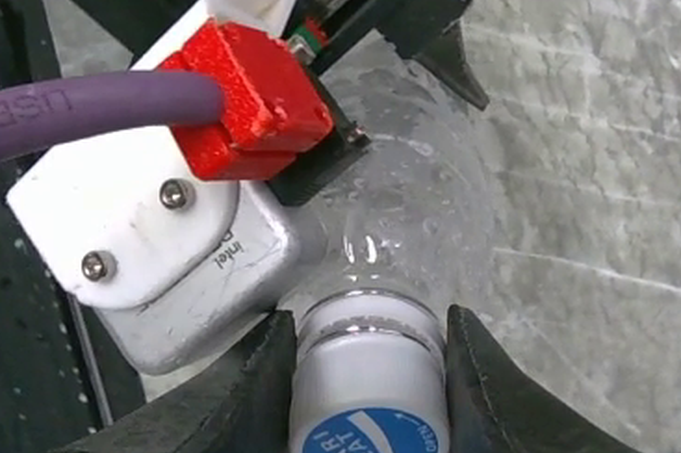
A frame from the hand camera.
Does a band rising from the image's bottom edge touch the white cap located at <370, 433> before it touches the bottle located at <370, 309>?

yes

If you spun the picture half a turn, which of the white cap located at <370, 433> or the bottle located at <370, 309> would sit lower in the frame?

the bottle

